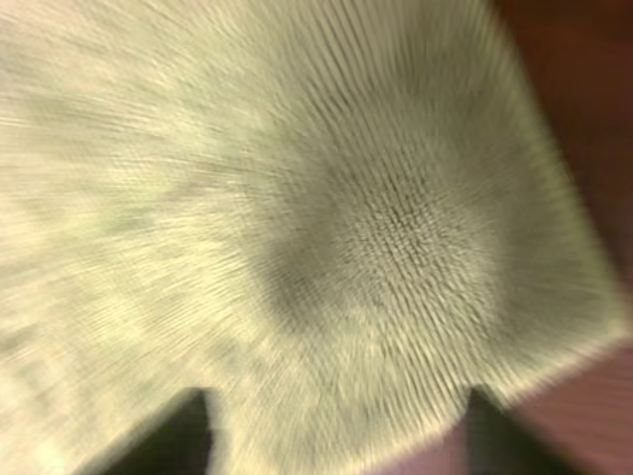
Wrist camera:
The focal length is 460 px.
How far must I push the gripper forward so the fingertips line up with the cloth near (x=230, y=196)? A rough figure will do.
5 centimeters
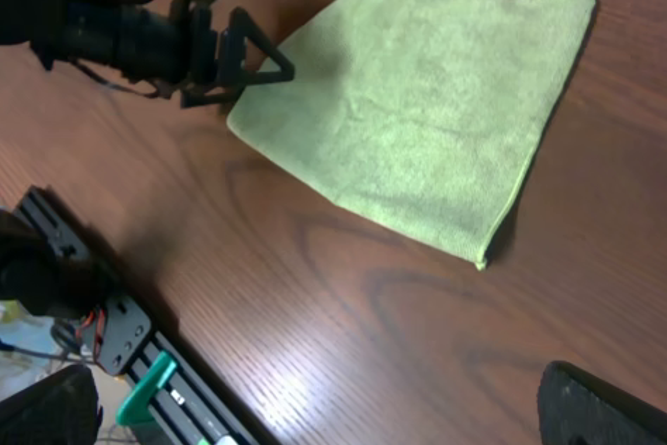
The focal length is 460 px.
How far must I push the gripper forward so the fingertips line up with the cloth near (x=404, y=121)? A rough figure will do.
36 centimeters
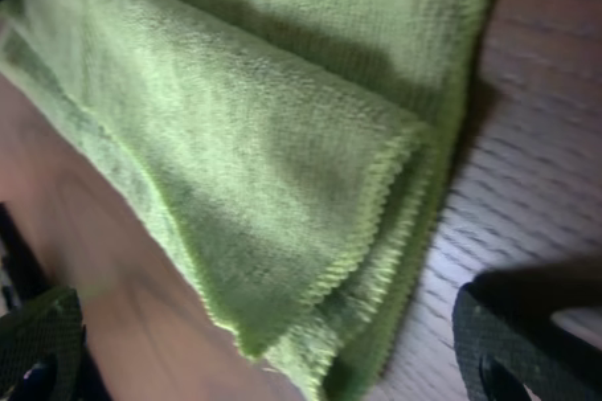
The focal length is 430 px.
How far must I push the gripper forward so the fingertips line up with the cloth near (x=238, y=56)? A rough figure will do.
4 centimeters
